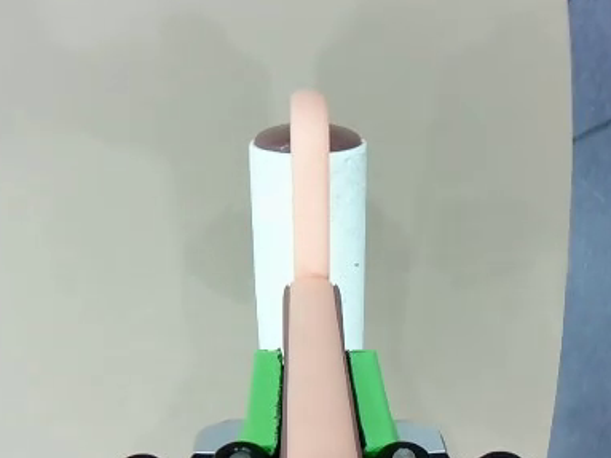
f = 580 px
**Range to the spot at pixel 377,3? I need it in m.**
0.281

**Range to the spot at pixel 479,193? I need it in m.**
0.302

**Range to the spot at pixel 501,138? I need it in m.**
0.295

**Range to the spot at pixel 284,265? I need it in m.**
0.199

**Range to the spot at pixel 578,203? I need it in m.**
1.089

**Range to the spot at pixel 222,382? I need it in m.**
0.329

